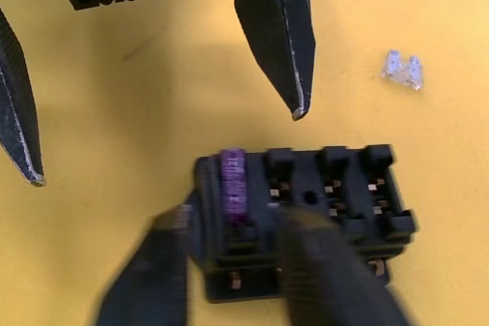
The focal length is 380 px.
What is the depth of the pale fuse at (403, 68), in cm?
19.5
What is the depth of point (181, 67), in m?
0.171
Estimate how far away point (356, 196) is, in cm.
12.8
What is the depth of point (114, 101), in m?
0.160
